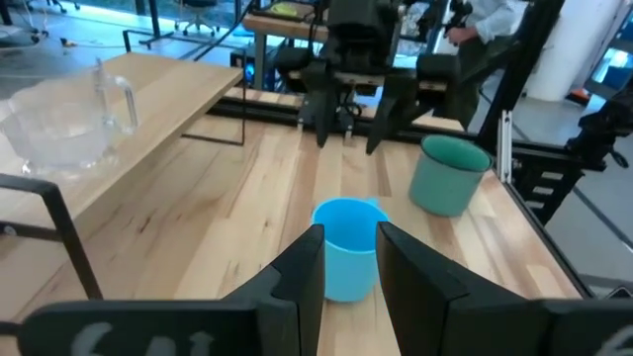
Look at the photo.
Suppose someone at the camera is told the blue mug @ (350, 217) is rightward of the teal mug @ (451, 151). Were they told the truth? no
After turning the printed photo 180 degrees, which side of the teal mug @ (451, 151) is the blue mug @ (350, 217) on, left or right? right
